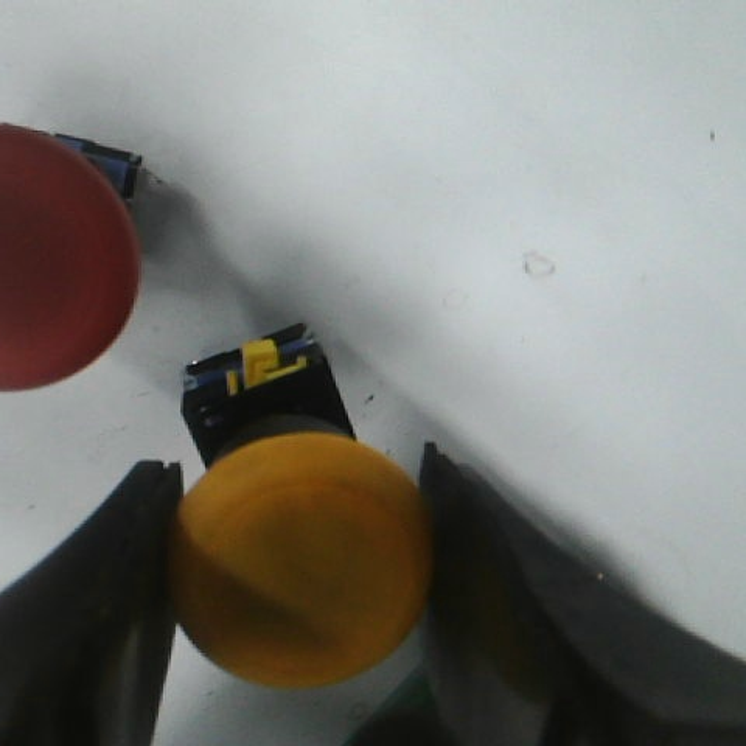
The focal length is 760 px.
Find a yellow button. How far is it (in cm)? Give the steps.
Position in the image: (303, 555)
Edge pixels: (171, 559), (431, 559)
Size in pixels = 431 − 171 = 260 px
Actual size ≈ 3.7 cm
Distance = focal length × actual size / size in pixels = 760 × 3.7 / 260 = 10.8 cm
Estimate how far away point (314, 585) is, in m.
0.104
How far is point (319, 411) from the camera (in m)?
0.153
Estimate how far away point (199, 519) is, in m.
0.105
